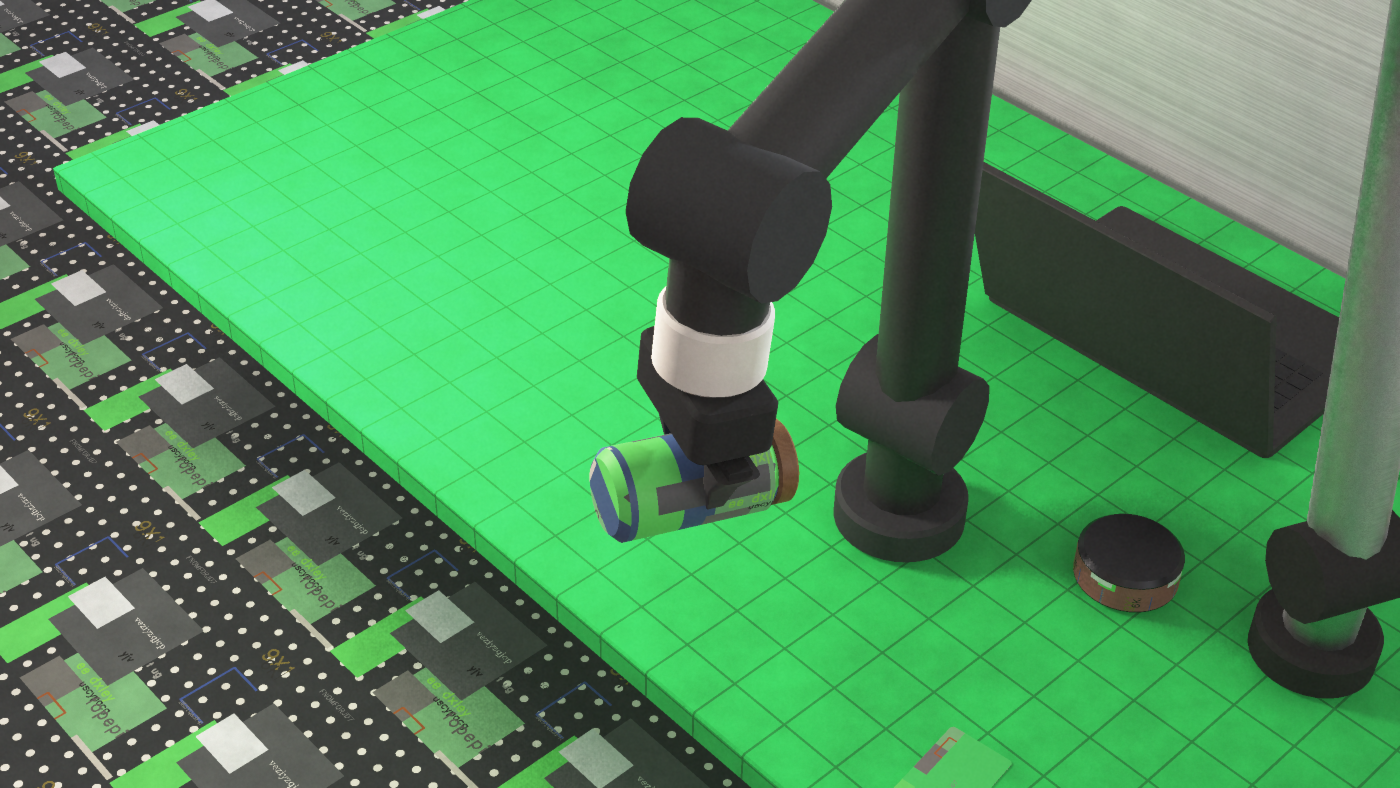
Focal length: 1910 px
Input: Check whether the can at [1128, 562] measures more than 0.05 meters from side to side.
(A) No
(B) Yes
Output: (B) Yes
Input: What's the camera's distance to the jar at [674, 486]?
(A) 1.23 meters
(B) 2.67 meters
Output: (A) 1.23 meters
